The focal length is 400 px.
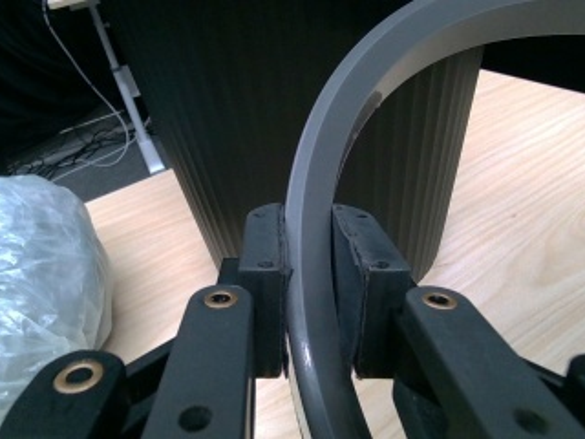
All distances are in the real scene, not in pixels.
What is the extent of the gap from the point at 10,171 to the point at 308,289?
2258mm

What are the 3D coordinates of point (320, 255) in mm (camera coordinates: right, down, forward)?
(6, 8, 93)

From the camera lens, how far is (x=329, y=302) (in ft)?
0.290

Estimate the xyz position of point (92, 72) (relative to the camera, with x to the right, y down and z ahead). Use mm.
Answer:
(-949, -698, 1815)

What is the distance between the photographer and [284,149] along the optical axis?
19.3 centimetres

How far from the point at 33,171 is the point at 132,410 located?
7.298ft

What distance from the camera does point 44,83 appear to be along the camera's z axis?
5.929 feet

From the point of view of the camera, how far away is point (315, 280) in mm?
89

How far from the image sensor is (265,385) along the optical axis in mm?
248

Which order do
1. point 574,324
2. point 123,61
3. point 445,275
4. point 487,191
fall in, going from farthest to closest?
point 123,61 > point 487,191 > point 445,275 > point 574,324

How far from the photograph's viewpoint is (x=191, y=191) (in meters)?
0.244

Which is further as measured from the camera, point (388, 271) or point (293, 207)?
point (293, 207)

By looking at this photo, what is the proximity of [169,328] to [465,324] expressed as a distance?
264 millimetres

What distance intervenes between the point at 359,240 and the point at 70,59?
2.129 metres

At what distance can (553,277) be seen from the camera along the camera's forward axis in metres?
0.287

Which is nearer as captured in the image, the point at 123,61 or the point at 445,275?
the point at 445,275

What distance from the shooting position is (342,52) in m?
0.161
